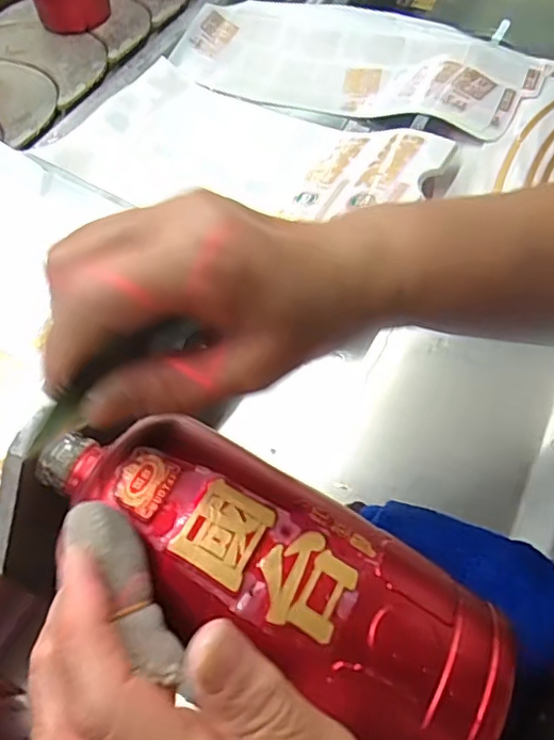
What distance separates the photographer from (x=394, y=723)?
208 mm

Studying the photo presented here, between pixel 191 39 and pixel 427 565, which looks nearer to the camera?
pixel 427 565

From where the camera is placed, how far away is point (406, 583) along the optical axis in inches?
8.74

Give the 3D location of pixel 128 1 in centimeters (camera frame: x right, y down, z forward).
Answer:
(-17.0, -41.9, 66.7)

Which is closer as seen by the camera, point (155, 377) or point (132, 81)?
point (155, 377)

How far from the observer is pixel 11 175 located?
1.449 ft

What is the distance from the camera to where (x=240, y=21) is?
0.63 m

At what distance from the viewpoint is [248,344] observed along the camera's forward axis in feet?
0.65

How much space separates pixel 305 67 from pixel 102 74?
0.20 meters

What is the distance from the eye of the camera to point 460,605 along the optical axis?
9.29 inches

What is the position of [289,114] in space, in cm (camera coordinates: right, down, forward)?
(1.1, -23.8, 55.5)

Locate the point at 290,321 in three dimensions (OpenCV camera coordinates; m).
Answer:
(0.004, -0.016, 0.197)

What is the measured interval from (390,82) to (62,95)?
31.1cm

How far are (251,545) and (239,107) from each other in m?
0.48

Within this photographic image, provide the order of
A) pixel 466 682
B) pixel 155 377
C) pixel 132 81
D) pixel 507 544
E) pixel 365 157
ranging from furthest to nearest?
pixel 132 81 > pixel 365 157 > pixel 507 544 > pixel 466 682 > pixel 155 377

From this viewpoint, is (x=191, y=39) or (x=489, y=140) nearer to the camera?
(x=489, y=140)

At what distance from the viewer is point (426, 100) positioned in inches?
20.40

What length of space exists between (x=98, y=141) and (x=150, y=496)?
407 mm

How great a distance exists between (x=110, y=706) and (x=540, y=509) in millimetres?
268

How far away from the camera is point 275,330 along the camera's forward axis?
0.20m

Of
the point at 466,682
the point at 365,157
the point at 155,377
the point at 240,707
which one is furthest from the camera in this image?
the point at 365,157

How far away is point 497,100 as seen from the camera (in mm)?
521

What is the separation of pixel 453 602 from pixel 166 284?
0.16m
